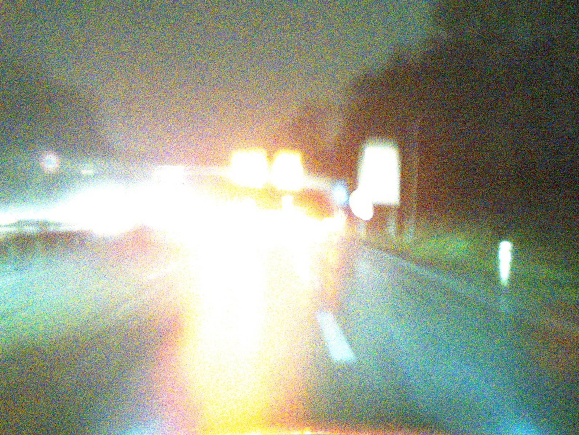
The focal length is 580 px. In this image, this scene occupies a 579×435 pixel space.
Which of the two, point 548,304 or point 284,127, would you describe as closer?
point 548,304

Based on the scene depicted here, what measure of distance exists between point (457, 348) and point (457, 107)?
2368 centimetres

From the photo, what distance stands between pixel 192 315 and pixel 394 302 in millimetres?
3542

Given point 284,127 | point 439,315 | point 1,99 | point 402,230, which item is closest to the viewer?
point 439,315

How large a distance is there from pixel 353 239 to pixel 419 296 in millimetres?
26353

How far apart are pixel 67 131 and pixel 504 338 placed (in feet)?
69.9

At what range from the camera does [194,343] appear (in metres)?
7.04

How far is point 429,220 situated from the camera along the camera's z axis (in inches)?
1466

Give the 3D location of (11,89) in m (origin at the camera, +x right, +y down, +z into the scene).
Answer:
(-10.93, -4.81, 23.47)

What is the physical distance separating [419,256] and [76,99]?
15.1 meters

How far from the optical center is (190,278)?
13.8m

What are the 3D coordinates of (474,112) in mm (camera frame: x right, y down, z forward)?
(9121, -4897, 28415)

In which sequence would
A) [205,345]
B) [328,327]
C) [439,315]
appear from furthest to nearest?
[439,315], [328,327], [205,345]

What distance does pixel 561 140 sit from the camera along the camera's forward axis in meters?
16.9

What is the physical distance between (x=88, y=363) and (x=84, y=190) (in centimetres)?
1965

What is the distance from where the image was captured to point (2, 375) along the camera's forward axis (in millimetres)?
5745

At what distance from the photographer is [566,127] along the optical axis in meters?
17.0

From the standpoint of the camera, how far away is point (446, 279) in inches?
545

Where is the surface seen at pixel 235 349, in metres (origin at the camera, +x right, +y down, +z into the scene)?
(-0.62, 1.44, 6.73)

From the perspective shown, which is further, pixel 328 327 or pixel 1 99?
pixel 1 99

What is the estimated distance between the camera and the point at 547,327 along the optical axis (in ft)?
26.6

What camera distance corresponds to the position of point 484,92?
23521mm

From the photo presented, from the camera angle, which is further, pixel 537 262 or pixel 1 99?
pixel 1 99
